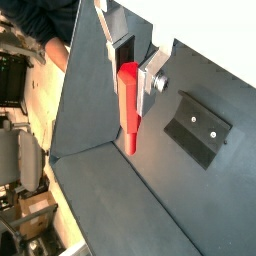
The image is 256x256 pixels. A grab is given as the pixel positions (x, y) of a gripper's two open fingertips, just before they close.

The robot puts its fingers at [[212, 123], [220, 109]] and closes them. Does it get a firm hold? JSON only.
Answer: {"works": true}

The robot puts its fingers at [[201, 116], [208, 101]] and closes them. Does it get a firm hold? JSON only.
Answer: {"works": true}

